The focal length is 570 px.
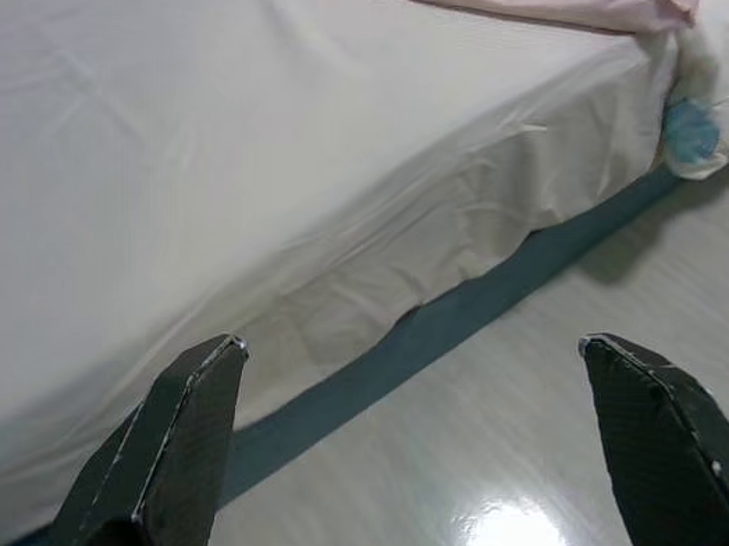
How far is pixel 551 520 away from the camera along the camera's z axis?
31.99 inches

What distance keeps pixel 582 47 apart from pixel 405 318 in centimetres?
40.7

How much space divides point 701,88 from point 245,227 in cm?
64.2

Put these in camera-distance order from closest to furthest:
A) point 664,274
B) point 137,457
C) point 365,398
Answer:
point 137,457
point 365,398
point 664,274

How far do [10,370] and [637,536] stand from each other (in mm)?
568

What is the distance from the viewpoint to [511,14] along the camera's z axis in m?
0.746

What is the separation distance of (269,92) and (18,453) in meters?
0.465

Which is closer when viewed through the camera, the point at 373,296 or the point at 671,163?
the point at 373,296

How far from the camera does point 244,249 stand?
573mm

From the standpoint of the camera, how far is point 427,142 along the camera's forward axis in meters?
0.628

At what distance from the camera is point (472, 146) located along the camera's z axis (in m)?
0.642

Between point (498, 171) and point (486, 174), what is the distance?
19 millimetres

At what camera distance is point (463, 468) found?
866 millimetres

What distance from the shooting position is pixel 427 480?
2.816 feet

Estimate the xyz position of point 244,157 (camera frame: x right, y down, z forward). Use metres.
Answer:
(-0.132, -0.126, 0.643)

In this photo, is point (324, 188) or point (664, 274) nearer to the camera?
point (324, 188)

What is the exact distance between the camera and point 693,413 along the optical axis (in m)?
0.079

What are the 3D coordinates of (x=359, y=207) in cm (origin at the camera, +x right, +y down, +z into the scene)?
(-0.5, -6.6, 59.9)

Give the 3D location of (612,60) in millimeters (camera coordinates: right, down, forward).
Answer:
(305, -260, 714)

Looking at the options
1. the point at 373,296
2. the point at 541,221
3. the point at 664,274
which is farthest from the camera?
the point at 664,274

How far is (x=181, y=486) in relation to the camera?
7.8 centimetres

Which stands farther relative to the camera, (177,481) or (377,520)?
(377,520)

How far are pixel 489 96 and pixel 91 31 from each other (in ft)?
1.923
